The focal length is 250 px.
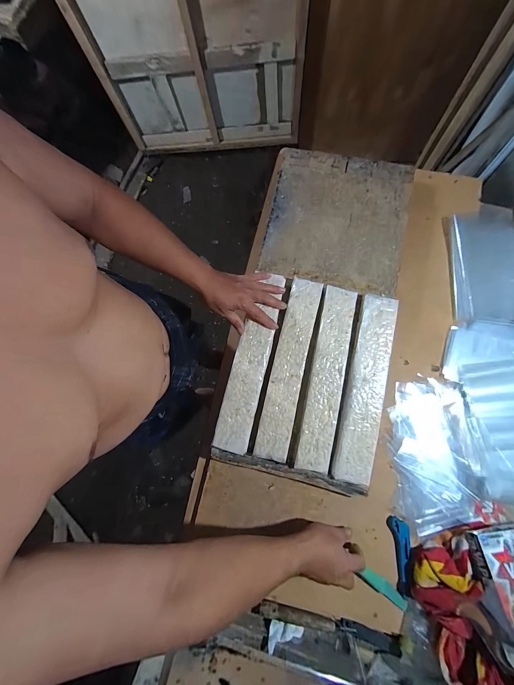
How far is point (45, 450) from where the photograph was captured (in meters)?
0.209

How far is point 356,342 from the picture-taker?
19.81 inches

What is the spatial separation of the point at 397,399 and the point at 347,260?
0.329 meters

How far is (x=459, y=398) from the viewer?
524mm

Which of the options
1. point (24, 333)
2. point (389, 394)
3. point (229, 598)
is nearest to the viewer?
point (24, 333)

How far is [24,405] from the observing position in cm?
19.3

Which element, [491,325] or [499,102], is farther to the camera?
[499,102]

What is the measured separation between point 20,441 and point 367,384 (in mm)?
493

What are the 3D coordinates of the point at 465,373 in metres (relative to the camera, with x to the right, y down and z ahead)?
(0.442, 0.066, 0.521)

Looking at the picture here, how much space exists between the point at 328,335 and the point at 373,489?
0.332 metres

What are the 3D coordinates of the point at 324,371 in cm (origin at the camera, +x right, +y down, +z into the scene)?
(13.5, 5.7, 48.8)

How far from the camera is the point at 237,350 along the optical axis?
49.4 centimetres

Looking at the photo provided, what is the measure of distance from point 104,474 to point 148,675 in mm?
914

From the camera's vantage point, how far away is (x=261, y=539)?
0.391 m

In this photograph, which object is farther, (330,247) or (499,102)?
(499,102)

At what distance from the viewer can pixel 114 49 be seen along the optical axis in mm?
1177

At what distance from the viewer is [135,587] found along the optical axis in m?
0.256

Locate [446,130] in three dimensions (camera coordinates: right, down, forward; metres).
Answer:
(0.782, -0.873, 1.012)

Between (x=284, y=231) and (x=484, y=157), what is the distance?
95.8 centimetres

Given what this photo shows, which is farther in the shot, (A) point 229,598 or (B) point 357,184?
(B) point 357,184

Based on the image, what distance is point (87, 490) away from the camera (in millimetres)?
1158

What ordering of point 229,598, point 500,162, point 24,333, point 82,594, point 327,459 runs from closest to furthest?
1. point 24,333
2. point 82,594
3. point 229,598
4. point 327,459
5. point 500,162

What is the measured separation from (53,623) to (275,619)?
458mm
